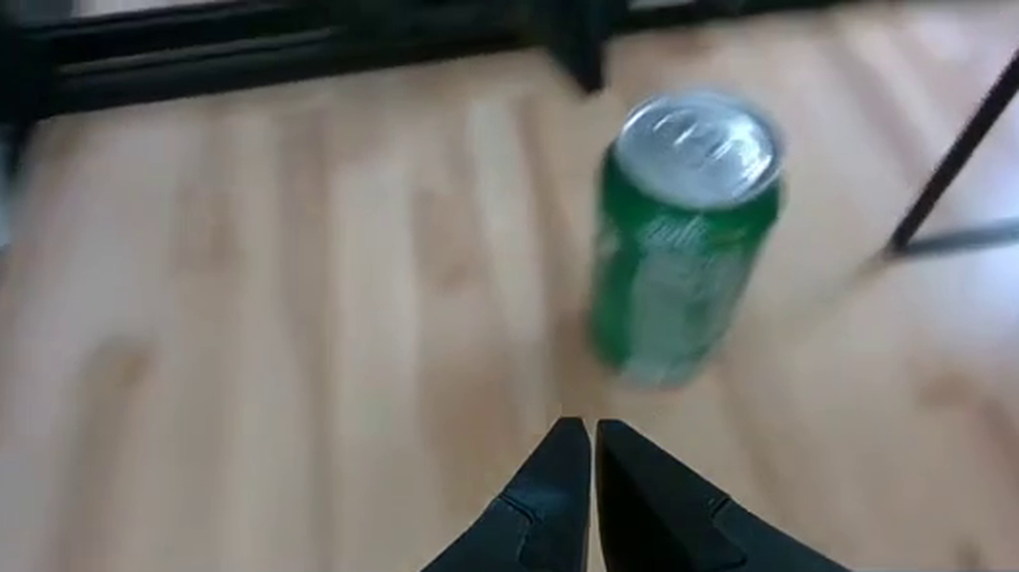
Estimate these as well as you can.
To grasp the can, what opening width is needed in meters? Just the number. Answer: 0.057
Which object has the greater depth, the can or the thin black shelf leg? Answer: thin black shelf leg
